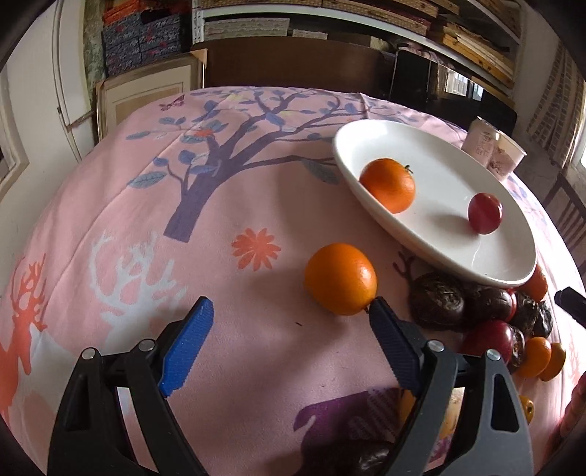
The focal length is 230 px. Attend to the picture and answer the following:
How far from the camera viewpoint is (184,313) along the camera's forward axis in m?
0.117

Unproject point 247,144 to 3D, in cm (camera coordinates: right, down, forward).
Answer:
(-4.9, -11.0, 23.7)

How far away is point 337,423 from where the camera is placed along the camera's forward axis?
0.085 metres

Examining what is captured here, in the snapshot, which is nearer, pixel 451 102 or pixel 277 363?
pixel 277 363

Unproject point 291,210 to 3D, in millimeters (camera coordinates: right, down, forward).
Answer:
(1, -23, 173)

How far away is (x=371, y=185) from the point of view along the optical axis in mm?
147

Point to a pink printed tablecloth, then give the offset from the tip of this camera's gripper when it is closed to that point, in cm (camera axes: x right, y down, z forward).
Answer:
(109, 204), offset (-16.8, -6.9, 2.9)

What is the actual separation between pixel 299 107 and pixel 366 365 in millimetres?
369

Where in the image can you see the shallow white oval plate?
(513, 278)

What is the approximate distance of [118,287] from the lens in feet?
0.382

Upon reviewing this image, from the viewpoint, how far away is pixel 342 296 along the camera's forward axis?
10.7 cm

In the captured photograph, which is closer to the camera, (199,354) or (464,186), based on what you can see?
(199,354)

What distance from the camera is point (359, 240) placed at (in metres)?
0.159

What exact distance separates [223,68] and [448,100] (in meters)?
2.207

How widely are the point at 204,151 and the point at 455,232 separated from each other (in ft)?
0.893

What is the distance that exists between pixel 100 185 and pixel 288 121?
26.1 centimetres

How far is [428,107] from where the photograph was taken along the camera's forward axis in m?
1.749

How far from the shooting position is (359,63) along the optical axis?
76.1cm

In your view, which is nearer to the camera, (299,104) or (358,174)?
(358,174)
